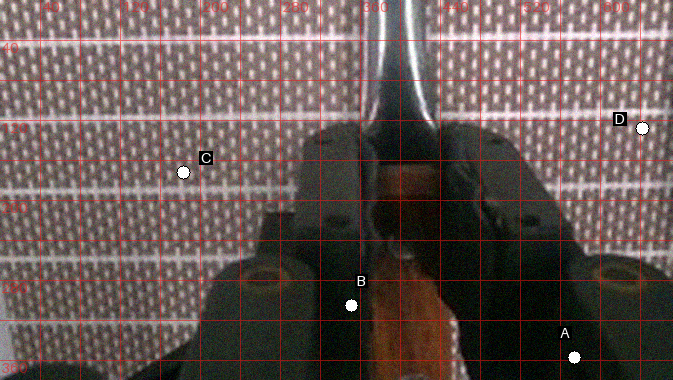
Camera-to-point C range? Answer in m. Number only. 0.113
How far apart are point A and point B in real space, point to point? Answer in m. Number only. 0.024
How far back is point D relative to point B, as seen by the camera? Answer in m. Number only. 0.031
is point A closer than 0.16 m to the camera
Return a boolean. True
